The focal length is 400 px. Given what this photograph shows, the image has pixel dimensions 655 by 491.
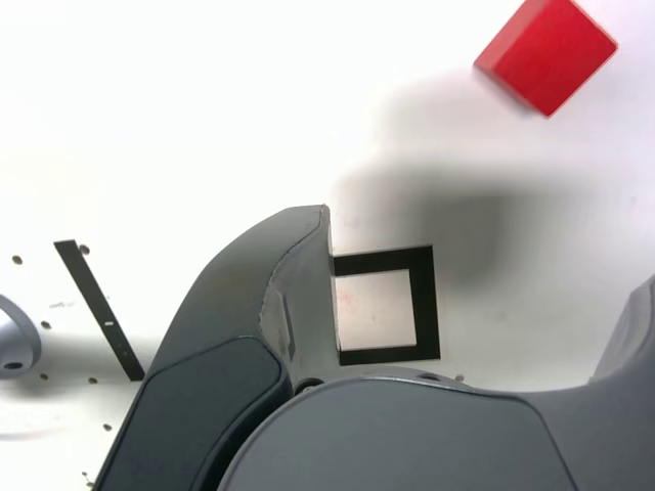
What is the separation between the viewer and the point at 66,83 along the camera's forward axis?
9.99 inches

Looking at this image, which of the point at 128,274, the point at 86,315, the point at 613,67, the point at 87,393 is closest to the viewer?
the point at 613,67

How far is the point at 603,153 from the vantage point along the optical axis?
0.24 metres

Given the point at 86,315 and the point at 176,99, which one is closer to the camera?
the point at 176,99

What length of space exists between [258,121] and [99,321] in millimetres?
231

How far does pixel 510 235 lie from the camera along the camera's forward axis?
10.61 inches

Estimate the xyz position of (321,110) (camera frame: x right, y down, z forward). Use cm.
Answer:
(-0.2, -8.3, 24.5)

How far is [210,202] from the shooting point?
0.28m

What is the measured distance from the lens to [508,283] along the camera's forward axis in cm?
28.6

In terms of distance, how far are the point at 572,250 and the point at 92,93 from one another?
1.095 feet

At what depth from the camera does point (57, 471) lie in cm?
46.1

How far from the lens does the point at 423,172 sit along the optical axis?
0.26 metres

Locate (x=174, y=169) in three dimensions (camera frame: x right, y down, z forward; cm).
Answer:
(-10.3, -5.3, 27.3)

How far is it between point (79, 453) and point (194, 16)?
1.527ft

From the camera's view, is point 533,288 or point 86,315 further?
point 86,315

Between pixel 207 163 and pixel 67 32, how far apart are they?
4.35 inches

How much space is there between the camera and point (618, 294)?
0.28 metres

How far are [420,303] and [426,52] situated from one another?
0.564ft

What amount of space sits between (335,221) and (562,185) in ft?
0.48

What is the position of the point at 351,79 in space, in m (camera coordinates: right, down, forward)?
(0.016, -0.099, 0.235)

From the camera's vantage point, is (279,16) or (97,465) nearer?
(279,16)

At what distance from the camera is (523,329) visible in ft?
0.99

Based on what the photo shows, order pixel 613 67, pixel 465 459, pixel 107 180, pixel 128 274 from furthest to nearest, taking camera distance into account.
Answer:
1. pixel 128 274
2. pixel 107 180
3. pixel 613 67
4. pixel 465 459
